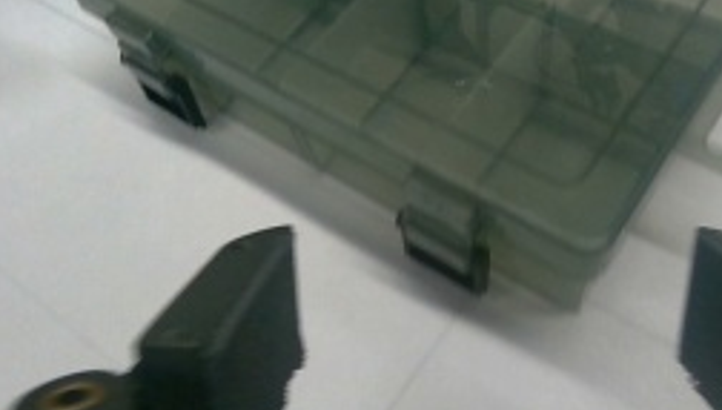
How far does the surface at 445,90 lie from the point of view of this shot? 21.9 cm.
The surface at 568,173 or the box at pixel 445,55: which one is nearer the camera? The surface at 568,173.
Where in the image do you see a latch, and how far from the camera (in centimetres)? 445,242, 16.1 cm
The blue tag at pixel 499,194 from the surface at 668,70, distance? This photo doesn't show any blue tag.
